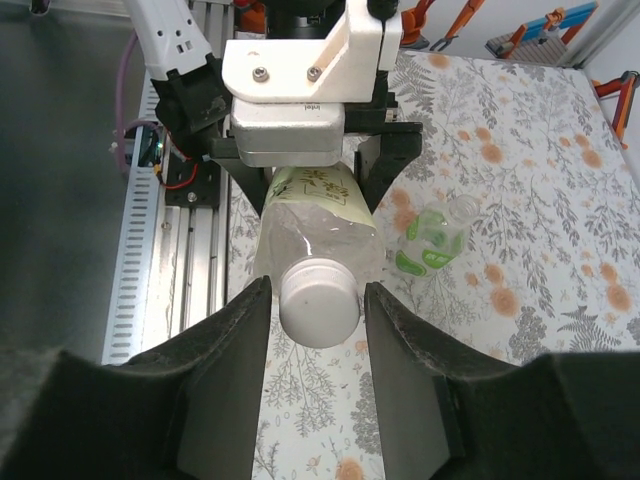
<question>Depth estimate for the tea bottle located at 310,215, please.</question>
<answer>0.174 metres</answer>
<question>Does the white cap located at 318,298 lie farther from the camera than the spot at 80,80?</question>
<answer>No</answer>
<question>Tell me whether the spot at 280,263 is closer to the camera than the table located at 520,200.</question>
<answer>Yes</answer>
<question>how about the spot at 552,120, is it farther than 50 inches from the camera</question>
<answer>No</answer>
